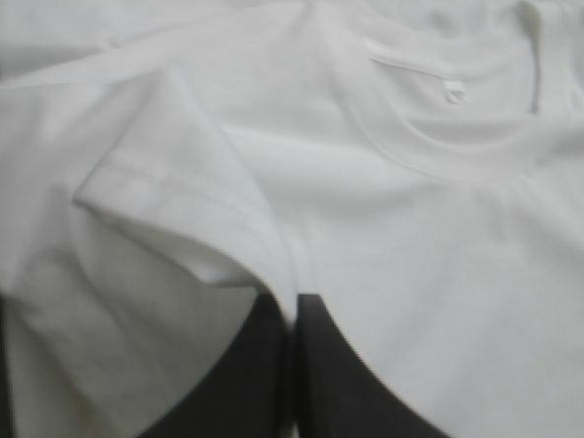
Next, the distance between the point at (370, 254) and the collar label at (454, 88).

Best guess: 5 inches.

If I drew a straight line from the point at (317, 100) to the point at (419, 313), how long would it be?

Just about 5 inches.

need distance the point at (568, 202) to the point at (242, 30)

~9 inches

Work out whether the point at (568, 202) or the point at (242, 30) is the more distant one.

My answer is the point at (568, 202).

